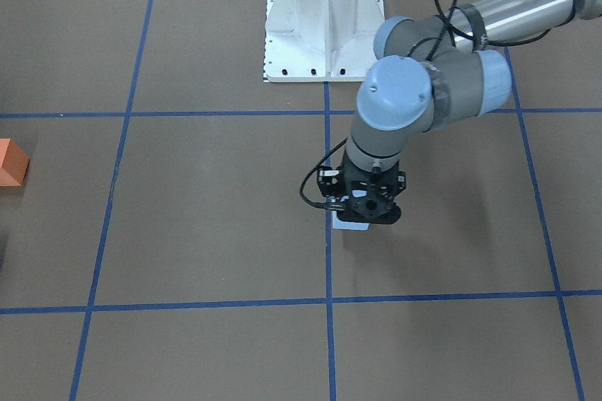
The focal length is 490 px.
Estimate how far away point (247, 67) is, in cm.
103.6
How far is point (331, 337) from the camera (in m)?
0.812
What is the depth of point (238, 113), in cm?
98.4
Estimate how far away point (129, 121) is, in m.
0.967
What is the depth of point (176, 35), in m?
1.065
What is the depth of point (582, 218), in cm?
92.4
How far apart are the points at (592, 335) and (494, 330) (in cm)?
16.9
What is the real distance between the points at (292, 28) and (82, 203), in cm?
55.1
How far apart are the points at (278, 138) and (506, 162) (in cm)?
45.6
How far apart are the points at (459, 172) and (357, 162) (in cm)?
37.1
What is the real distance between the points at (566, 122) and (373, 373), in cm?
65.6
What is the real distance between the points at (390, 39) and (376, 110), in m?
0.194
